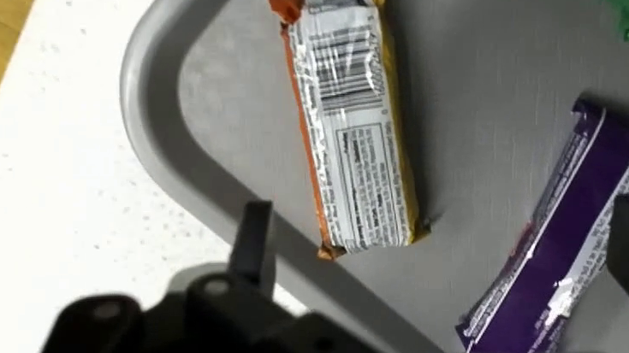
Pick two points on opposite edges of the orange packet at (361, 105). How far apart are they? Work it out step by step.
Actual size ≈ 4.0 cm
Edges: (299, 118), (398, 98)
Size in the image = √((398 - 299)² + (118 - 98)²) = 101 px
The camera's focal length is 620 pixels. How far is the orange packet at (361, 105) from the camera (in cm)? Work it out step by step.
Distance = focal length · actual size / size in the image = 620 · 4.0 / 101 = 24.6 cm
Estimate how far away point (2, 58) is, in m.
1.19
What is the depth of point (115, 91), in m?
0.28
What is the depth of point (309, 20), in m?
0.23
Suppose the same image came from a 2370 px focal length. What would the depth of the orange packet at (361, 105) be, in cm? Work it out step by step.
Distance = focal length · actual size / size in the image = 2370 · 4.0 / 101 = 93.9 cm
